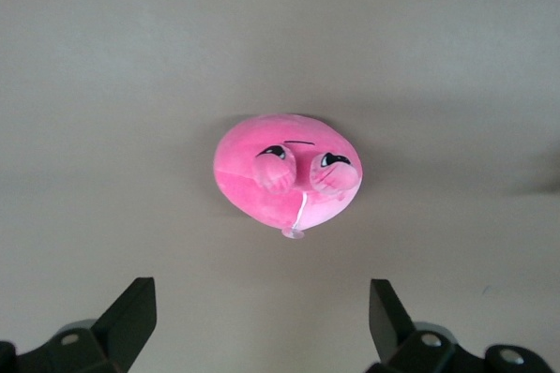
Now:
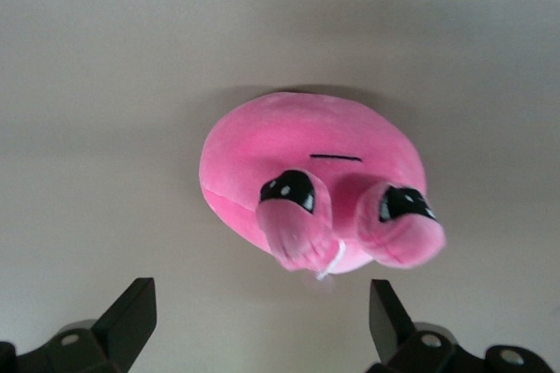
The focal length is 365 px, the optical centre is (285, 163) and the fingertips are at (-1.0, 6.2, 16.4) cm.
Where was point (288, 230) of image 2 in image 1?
[270, 167]
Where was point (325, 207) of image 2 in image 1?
[291, 161]
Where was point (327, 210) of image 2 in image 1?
[293, 164]
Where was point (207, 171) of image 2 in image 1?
[220, 159]
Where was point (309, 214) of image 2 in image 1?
[281, 160]
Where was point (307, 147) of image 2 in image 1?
[282, 137]
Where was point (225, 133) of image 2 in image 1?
[232, 136]
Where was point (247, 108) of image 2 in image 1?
[246, 121]
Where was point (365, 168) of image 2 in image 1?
[317, 148]
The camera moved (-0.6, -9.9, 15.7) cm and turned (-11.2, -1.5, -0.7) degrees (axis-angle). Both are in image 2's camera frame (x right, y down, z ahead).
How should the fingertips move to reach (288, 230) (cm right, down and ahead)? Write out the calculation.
Same point in image 1: (270, 167)
Lens distortion: small
With the camera's turn undone = (270, 167) rotated by (11.2, 1.5, 0.7) degrees = (280, 95)
Shift in y = 95 - 230 = -135 px
Pixels from centre = 95 - 163 = -68 px
Depth = (focal length × move down - pixels from centre × move ahead) / shift = (365 × (-9.9) - (-68) × 15.7) / (-135) = (-3613.5 - (-1067.6)) / (-135) = -2545.9 / (-135) = 18.9 cm
Right of the camera = (x - centre x) × depth / focal length = (288 - 285) × 18.9 / 365 = 0.2 cm
Down from the camera = (y - centre y) × depth / focal length = (230 - 163) × 18.9 / 365 = 3.5 cm
Offset = (right, down, depth) - fingertips = (0.2, 3.5, 18.9) - (-1.0, 6.2, 16.4) = (1.2, -2.7, 2.5) cm
Between the fingers? no
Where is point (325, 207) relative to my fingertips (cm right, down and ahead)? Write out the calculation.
Same point in image 1: (291, 161)
Lens distortion: small
With the camera's turn undone = (291, 161) rotated by (11.2, 1.5, 0.7) degrees = (301, 89)
Shift in y = 89 - 207 = -118 px
Pixels from centre = 89 - 163 = -74 px
Depth = (focal length × move down - pixels from centre × move ahead) / shift = (365 × (-9.9) - (-74) × 15.7) / (-118) = (-3613.5 - (-1161.8)) / (-118) = -2451.7 / (-118) = 20.8 cm
Right of the camera = (x - centre x) × depth / focal length = (325 - 285) × 20.8 / 365 = 2.3 cm
Down from the camera = (y - centre y) × depth / focal length = (207 - 163) × 20.8 / 365 = 2.5 cm
Offset = (right, down, depth) - fingertips = (2.3, 2.5, 20.8) - (-1.0, 6.2, 16.4) = (3.3, -3.7, 4.4) cm
Between the fingers? no
